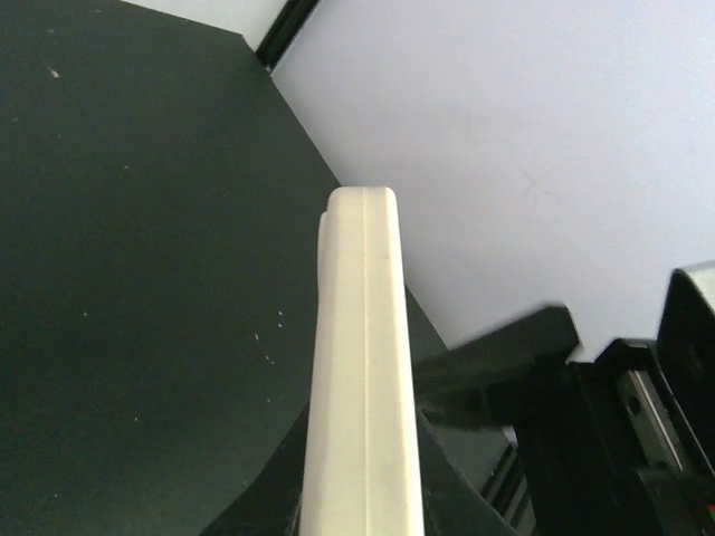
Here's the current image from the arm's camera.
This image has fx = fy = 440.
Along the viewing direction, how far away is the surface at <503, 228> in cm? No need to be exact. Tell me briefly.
Its depth is about 57 centimeters.
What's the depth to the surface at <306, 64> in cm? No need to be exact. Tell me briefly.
Roughly 70 centimeters.
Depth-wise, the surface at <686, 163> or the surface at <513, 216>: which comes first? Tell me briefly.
The surface at <686, 163>, by the look of it.
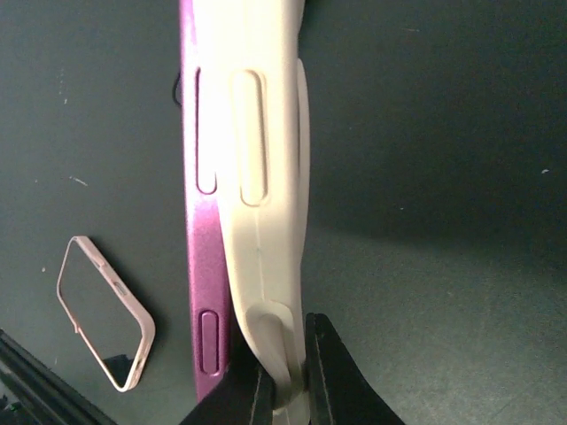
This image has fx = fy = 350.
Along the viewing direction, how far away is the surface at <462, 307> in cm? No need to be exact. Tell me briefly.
Its depth is about 15 centimeters.
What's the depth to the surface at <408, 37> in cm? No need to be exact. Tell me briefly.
Roughly 17 centimeters.
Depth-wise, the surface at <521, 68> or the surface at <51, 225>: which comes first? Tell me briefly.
The surface at <521, 68>, by the look of it.
